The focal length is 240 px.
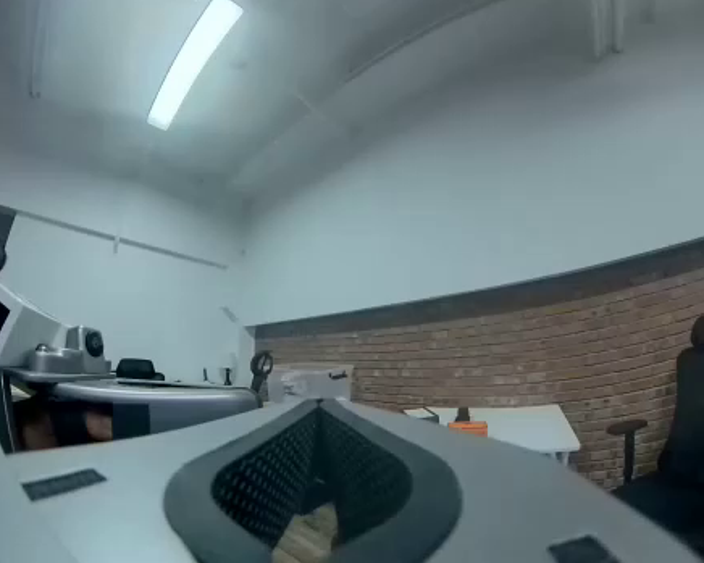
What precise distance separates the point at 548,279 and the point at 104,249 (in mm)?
3396

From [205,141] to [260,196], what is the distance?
966 mm

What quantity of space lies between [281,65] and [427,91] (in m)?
1.181

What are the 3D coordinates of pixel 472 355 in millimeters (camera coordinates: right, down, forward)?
(721, 433, 1372)

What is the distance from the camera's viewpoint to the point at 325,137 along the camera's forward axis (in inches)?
86.81

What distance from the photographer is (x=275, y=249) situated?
97.35 inches

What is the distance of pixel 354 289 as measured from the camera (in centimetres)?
179.6

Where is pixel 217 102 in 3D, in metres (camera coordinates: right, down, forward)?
(-1.138, -1.605, 1.687)

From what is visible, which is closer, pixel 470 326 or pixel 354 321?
pixel 470 326

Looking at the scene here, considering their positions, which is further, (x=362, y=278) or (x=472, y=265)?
(x=362, y=278)

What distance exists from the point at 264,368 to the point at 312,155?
213.0 cm

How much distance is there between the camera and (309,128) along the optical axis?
2058mm

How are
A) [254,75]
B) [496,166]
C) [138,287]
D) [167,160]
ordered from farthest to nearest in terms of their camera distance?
[167,160], [138,287], [254,75], [496,166]

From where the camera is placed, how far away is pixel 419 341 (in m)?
1.580

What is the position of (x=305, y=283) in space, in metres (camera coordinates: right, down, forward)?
(-0.398, 0.013, 2.098)

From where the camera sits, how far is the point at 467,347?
55.08 inches

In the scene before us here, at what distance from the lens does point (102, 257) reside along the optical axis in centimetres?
157.3

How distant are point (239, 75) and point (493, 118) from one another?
6.274ft

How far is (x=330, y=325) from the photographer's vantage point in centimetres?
203.7

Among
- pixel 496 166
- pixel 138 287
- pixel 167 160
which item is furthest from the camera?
pixel 167 160

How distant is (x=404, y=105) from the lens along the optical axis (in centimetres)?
183.0

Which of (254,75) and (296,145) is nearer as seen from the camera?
(254,75)

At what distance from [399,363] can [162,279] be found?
2321 millimetres
